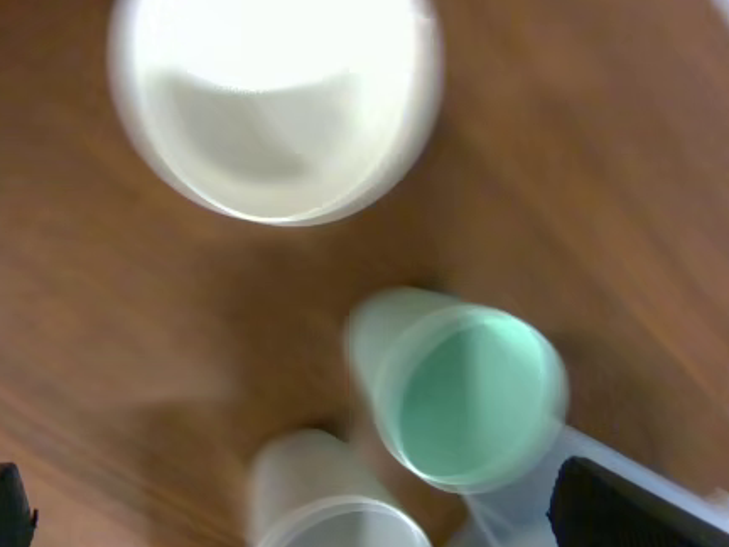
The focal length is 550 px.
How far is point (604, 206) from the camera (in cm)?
30.9
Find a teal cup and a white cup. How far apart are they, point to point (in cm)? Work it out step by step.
Teal cup: at (458, 370), depth ≈ 26.2 cm
White cup: at (338, 546), depth ≈ 26.0 cm
Offset across the image ≈ 10.1 cm
Depth offset = 26.2 - 26.0 = 0.2 cm
Distance = √(offset across the image² + depth offset²) = √(10.1² + 0.2²) = 10.1 cm
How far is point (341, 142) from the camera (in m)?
0.264
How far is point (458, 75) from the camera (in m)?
0.274
